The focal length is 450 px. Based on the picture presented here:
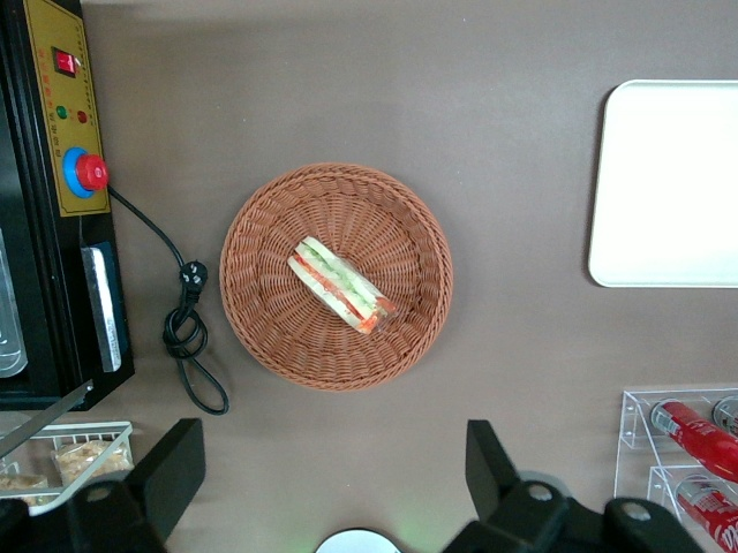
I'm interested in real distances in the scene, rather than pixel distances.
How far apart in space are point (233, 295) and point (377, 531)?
441mm

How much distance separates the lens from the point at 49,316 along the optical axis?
48.2 centimetres

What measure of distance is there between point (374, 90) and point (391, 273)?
23.6 centimetres

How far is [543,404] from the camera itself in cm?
65.8

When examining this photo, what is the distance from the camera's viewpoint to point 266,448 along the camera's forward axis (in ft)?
2.210

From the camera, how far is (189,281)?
0.586 metres

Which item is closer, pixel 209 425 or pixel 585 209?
pixel 585 209

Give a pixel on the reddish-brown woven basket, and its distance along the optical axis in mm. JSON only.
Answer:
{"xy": [266, 334], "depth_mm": 604}

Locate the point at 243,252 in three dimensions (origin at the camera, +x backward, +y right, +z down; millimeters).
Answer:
(-574, -165, -38)

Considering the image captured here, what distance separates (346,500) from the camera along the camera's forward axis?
0.693 meters

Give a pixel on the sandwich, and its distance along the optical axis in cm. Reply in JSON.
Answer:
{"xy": [339, 286], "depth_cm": 52.6}

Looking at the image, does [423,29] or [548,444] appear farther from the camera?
[548,444]

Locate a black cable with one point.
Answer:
(185, 341)

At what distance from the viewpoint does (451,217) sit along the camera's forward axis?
1.966ft

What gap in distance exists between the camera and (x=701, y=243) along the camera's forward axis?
60.5cm

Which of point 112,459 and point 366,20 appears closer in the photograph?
point 366,20

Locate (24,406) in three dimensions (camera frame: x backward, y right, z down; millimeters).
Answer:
(-503, -393, 140)

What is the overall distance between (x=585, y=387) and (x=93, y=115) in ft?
2.486

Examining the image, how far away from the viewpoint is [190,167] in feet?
1.918

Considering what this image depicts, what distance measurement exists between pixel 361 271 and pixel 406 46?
0.288 m
